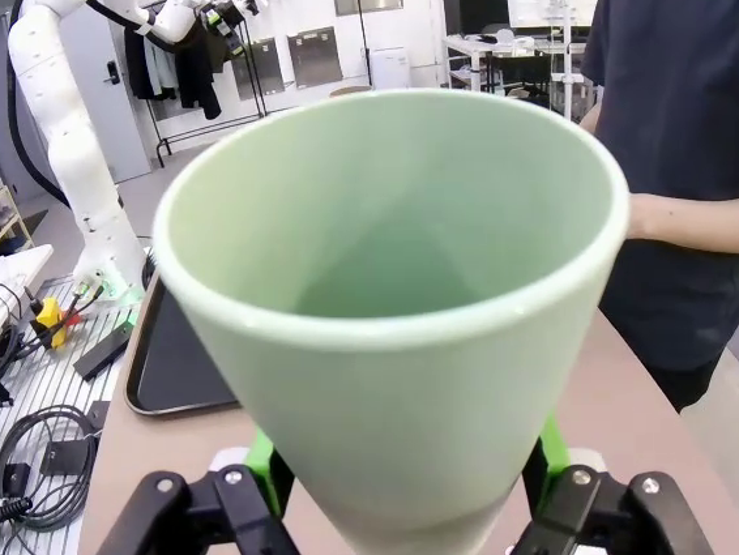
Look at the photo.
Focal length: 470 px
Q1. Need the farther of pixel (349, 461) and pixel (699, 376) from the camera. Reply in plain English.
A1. Probably pixel (699, 376).

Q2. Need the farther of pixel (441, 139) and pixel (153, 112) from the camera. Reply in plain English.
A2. Probably pixel (153, 112).

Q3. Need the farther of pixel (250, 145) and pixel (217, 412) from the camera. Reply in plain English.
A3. Probably pixel (217, 412).

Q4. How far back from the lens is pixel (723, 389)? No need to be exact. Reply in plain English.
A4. Maybe 127 cm.

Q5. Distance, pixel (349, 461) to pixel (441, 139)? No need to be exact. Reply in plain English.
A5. About 7 cm apart.

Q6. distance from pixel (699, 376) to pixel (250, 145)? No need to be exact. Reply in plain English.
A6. About 72 cm.

